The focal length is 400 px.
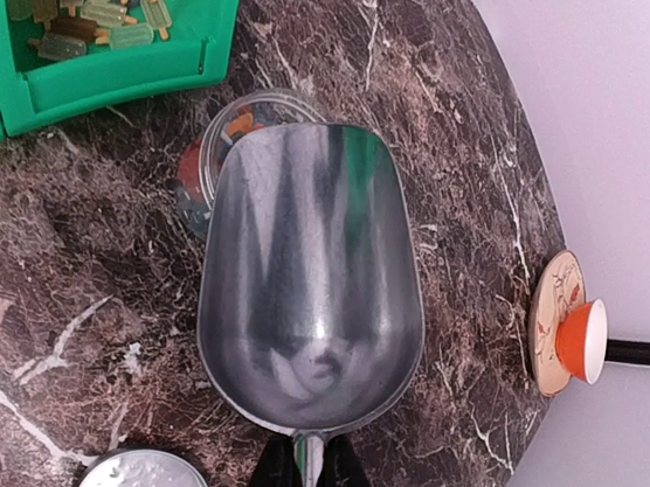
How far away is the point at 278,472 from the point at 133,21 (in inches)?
9.51

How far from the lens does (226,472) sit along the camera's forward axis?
0.223 metres

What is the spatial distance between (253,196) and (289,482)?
0.243 feet

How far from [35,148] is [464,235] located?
0.357 m

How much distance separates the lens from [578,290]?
529 millimetres

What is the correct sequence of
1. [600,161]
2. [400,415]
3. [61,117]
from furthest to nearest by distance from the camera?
1. [600,161]
2. [400,415]
3. [61,117]

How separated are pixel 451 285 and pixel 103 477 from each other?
1.043 feet

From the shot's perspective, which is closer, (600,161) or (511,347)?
(511,347)

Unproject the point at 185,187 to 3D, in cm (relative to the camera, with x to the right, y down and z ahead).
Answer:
(-7.6, -3.1, 20.7)

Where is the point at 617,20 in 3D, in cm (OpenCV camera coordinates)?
(35.8, -26.9, 34.5)

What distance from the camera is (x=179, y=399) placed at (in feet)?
0.691

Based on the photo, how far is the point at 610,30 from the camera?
35.9 cm

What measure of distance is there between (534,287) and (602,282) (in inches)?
8.53

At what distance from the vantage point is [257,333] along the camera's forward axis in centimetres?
9.3

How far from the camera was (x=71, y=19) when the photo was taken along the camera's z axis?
0.564 feet

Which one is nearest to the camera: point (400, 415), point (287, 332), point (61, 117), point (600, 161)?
point (287, 332)

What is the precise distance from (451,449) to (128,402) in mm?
317

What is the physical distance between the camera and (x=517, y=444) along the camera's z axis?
0.449 meters

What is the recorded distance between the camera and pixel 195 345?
0.735 ft

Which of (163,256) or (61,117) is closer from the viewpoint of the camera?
(61,117)

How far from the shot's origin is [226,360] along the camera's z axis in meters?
0.090

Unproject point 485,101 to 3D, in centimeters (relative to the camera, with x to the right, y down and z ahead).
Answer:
(18.7, -16.5, 42.0)

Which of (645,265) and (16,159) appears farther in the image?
(645,265)
